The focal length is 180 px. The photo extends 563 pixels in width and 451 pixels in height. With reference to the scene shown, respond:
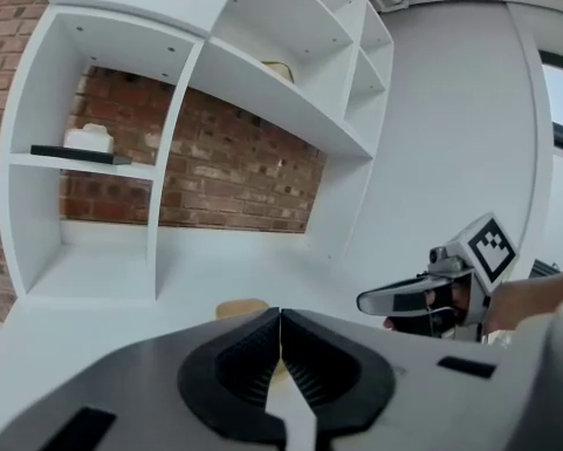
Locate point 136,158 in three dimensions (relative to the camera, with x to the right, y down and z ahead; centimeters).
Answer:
(-44.9, -20.6, 43.4)

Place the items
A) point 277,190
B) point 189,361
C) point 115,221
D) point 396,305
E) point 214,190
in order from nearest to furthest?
point 189,361 < point 396,305 < point 115,221 < point 214,190 < point 277,190

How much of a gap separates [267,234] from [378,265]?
0.683m

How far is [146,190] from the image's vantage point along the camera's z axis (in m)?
0.487

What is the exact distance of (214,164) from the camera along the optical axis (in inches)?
23.95

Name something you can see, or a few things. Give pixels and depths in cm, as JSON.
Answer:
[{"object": "container", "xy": [241, 308], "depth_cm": 34.5}]

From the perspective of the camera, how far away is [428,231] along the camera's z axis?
2.513 ft

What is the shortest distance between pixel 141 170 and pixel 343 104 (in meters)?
0.561

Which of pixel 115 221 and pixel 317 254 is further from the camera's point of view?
pixel 317 254

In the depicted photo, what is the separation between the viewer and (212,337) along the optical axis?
6.3 centimetres

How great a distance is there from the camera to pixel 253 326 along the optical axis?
3.07 inches

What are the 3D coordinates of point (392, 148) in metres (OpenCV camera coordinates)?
(0.670, -0.461, 0.913)

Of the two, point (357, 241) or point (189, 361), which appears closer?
point (189, 361)

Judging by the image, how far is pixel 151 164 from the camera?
47.0 centimetres

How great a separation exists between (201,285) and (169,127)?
36.6 centimetres

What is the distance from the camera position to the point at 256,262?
63.9 centimetres

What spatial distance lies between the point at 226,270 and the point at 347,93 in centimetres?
67.9

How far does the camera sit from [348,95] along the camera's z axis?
0.466 meters
